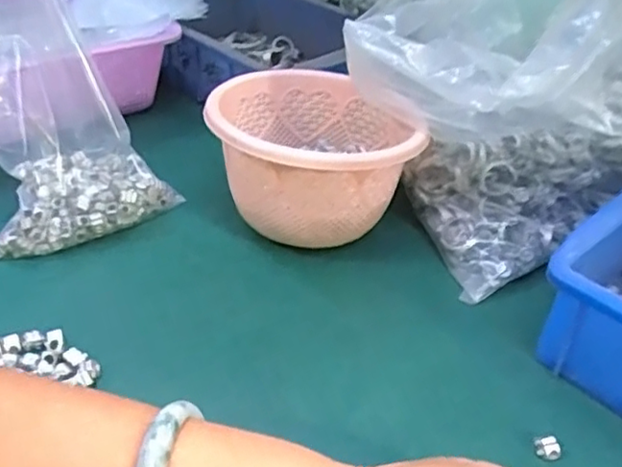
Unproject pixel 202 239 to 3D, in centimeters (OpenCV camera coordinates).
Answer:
(-7.9, 0.5, 45.1)

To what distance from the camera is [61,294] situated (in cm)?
40.8

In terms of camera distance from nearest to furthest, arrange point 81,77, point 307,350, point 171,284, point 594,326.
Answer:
point 594,326 < point 307,350 < point 171,284 < point 81,77

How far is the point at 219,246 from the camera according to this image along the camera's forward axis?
446 mm

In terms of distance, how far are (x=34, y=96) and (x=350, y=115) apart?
0.838 ft

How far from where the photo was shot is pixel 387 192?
1.420 ft

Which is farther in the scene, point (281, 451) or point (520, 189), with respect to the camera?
point (520, 189)

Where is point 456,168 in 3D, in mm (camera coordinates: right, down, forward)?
(103, -46, 443)

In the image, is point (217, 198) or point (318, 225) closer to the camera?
point (318, 225)

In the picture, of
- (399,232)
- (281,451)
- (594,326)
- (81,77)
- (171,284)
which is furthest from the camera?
(81,77)

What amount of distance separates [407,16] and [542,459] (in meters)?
0.307

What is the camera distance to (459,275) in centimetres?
43.2

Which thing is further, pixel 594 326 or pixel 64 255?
pixel 64 255

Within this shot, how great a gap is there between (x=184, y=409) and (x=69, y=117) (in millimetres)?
382

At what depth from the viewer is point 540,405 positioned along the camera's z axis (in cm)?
34.8

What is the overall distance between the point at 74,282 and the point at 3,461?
22.2 centimetres

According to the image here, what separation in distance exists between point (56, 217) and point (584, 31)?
0.347 meters

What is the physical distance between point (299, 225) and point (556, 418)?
0.192 meters

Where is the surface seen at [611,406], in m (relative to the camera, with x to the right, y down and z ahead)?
(0.165, 0.095, 0.342)

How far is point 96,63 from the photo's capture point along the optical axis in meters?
0.529

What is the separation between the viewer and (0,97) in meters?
0.428

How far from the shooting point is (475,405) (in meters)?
0.346

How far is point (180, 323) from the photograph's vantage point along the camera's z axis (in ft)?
1.272
